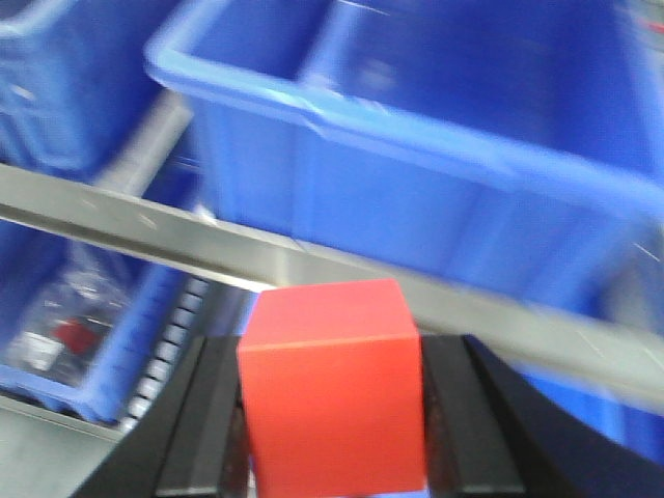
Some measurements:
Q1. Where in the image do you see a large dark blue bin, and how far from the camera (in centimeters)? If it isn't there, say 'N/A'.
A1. x=436, y=176, 35.3 cm

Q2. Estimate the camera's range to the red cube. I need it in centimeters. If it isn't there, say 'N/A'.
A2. 10.0 cm.

